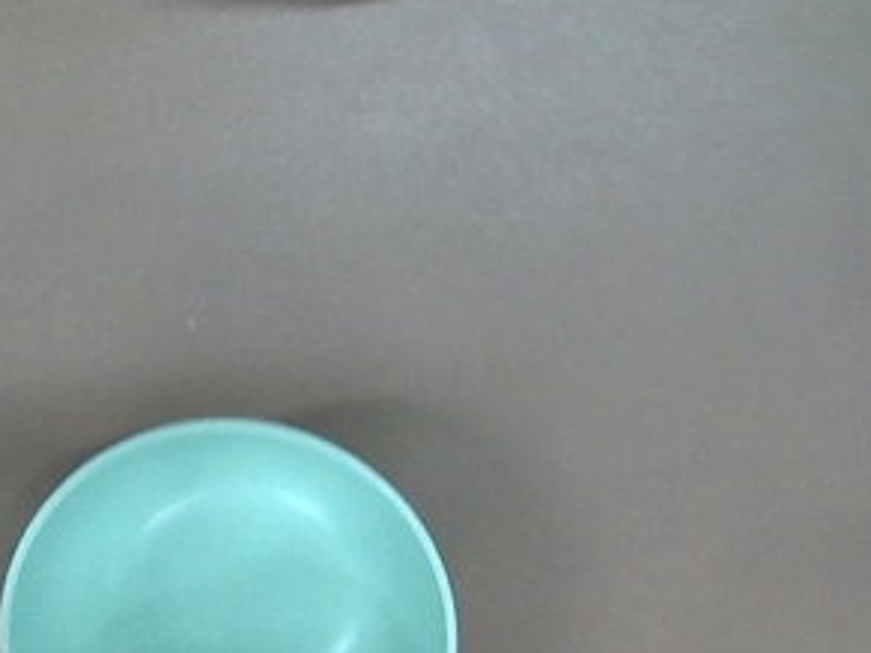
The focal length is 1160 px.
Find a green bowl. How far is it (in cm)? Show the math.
Position in the image: (228, 615)
Edge pixels: (1, 639), (454, 639)
Size in pixels = 454 - 1 = 453 px
Actual size ≈ 14.0 cm
Depth = focal length * actual size / size in pixels = 1160 * 14.0 / 453 = 35.8 cm
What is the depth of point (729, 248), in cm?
36.1
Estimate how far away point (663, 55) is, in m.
0.349
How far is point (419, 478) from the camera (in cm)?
37.4
